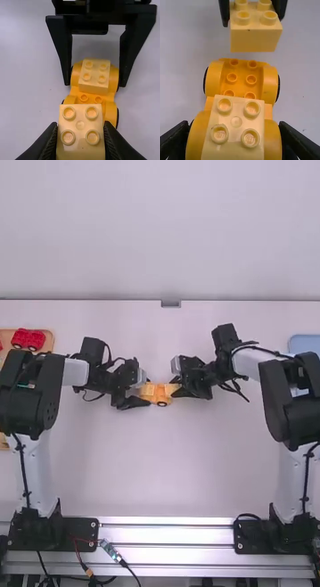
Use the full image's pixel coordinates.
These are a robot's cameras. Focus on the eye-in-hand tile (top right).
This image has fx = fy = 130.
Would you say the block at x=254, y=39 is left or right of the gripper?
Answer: right
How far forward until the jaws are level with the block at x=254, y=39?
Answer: 0.6 inches
